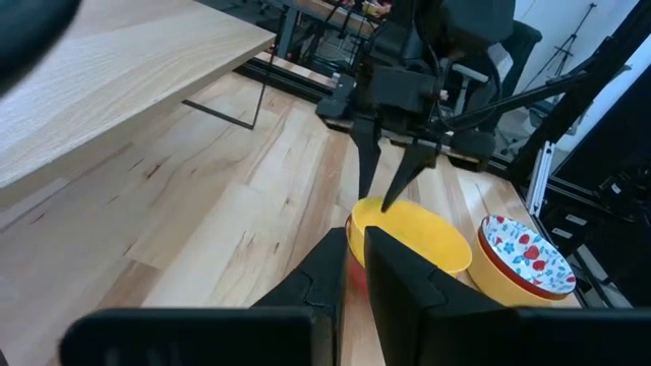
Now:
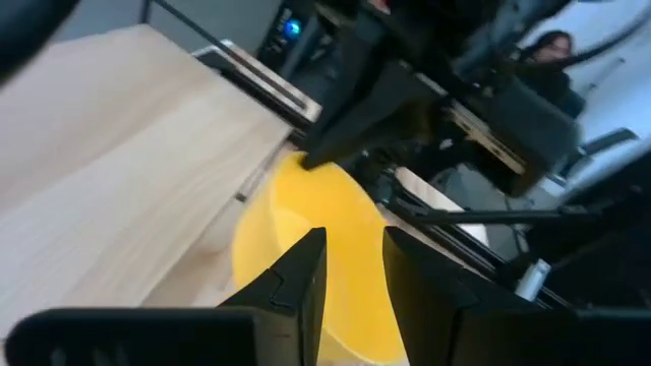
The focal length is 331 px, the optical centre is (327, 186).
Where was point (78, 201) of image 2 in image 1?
[109, 44]
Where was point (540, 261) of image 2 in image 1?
[547, 144]
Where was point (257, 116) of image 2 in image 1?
[244, 26]
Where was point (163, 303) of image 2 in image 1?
[196, 192]
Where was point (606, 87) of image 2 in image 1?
[585, 31]
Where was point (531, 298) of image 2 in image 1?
[546, 178]
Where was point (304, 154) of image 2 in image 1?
moved
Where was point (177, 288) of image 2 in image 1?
[206, 183]
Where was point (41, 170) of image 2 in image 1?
[76, 28]
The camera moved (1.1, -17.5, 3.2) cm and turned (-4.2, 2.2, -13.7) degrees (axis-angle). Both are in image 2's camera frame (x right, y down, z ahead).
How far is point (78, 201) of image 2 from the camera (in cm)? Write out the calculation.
In image 1: (109, 44)
Lens distortion: small
Corrected for the turn = (109, 44) rotated by (4.2, -2.2, 13.7) degrees = (127, -43)
Disparity in y = -43 - 201 = -244 px
Pixels from centre = -43 - 186 = -229 px
Depth = (focal length * move down - pixels from centre * move ahead) / disparity = (331 * (-17.5) - (-229) * 3.2) / (-244) = (-5792.5 - (-732.8)) / (-244) = -5059.7 / (-244) = 20.7 cm
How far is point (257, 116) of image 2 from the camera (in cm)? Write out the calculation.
In image 1: (244, 26)
Lens distortion: small
Corrected for the turn = (244, 26) rotated by (4.2, -2.2, 13.7) degrees = (272, -24)
Disparity in y = -24 - 116 = -140 px
Pixels from centre = -24 - 186 = -210 px
Depth = (focal length * move down - pixels from centre * move ahead) / disparity = (331 * (-17.5) - (-210) * 3.2) / (-140) = (-5792.5 - (-672)) / (-140) = -5120.5 / (-140) = 36.6 cm
